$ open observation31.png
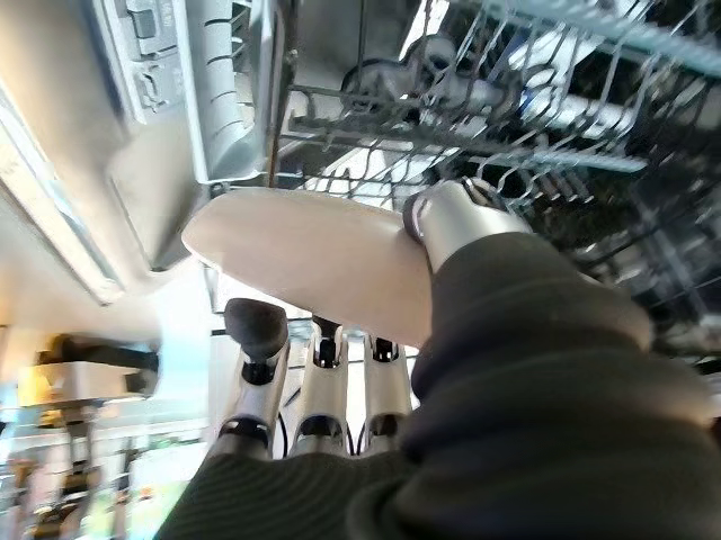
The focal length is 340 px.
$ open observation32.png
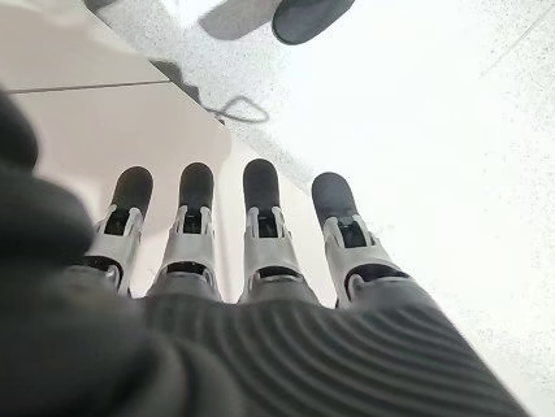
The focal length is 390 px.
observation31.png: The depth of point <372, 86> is 216 mm.
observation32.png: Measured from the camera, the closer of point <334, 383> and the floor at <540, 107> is point <334, 383>.
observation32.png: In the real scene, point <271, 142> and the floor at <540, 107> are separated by 302 mm, point to point.
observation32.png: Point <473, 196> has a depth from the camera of 541 mm.
